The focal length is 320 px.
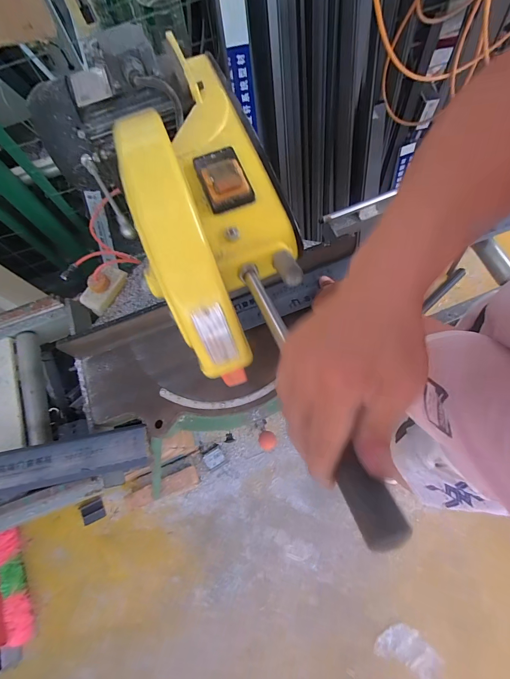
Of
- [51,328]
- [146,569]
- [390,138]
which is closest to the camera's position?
[51,328]

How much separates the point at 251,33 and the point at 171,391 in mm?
839

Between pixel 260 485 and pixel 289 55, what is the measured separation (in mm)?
1390

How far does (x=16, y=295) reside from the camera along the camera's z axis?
1249 millimetres

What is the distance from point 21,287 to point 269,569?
4.629 ft

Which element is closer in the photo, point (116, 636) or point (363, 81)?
point (363, 81)

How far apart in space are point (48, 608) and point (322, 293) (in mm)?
1434

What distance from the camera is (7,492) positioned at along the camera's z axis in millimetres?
522

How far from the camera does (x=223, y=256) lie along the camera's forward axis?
386 millimetres

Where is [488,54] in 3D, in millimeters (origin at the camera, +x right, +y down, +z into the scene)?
(633, -774, 879)

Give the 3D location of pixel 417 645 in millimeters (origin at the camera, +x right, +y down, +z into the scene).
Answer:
(558, 1050, 1109)

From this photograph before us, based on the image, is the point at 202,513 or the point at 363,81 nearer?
the point at 363,81

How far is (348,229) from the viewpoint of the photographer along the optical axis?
0.693 meters

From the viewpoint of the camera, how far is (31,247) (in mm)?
1156

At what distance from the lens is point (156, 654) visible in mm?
1121

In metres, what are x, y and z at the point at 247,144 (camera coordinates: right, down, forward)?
(-0.011, -0.264, 0.438)

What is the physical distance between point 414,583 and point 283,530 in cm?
48.7

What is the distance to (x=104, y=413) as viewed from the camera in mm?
583

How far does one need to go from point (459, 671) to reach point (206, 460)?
1109 mm

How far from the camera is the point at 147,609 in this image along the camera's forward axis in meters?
1.150

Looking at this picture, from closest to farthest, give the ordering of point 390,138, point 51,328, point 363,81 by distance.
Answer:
point 51,328 → point 363,81 → point 390,138

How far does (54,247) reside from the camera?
120.6 cm

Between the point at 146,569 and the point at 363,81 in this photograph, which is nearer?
the point at 363,81
